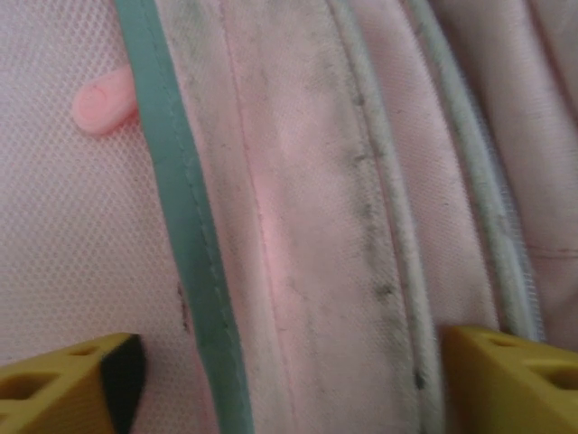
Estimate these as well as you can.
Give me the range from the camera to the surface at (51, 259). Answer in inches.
Approx. 3.5 in
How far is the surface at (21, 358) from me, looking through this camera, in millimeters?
Approx. 89 mm
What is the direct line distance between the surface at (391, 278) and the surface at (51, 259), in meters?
Approx. 0.085 m
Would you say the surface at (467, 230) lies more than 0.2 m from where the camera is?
No
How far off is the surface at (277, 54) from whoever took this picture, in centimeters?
Approx. 8.8 cm
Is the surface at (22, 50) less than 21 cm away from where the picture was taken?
Yes
